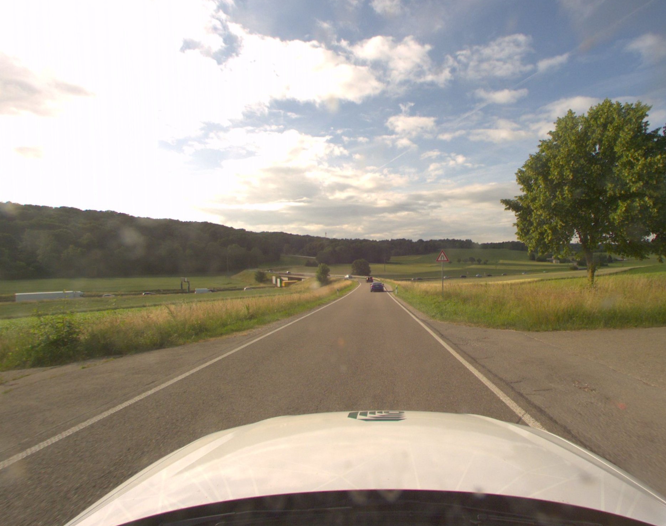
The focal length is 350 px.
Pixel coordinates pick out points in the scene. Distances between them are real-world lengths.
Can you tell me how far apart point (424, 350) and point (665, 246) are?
15.8m

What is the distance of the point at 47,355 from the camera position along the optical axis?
9.81 meters

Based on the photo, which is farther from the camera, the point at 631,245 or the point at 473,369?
the point at 631,245

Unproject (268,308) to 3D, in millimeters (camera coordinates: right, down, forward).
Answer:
(-3441, 2488, 19393)

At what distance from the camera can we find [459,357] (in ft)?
21.4

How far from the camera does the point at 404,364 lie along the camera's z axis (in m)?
6.15

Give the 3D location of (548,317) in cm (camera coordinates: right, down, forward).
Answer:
(658, 165, 978)

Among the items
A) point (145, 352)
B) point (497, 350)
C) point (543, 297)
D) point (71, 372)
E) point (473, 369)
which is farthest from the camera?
point (543, 297)

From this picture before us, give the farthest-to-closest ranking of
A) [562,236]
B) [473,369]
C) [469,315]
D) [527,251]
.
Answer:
[527,251] → [562,236] → [469,315] → [473,369]

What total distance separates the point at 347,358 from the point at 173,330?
701 centimetres

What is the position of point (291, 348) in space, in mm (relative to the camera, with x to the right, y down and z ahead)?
(-920, 1986, 8125)

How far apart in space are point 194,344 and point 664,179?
20196 mm

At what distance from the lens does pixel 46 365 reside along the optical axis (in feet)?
31.6

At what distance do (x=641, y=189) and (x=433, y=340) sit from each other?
13341mm

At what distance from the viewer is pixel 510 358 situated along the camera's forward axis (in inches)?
250

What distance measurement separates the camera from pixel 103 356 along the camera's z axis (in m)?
10.1

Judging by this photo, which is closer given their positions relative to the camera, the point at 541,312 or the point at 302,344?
the point at 302,344

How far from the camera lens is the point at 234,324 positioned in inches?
531

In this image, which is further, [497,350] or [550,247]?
[550,247]

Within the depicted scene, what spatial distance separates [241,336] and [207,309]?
3987 millimetres

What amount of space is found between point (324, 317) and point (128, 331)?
7368 mm

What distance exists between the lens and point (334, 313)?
56.5 feet

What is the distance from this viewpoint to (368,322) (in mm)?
12800
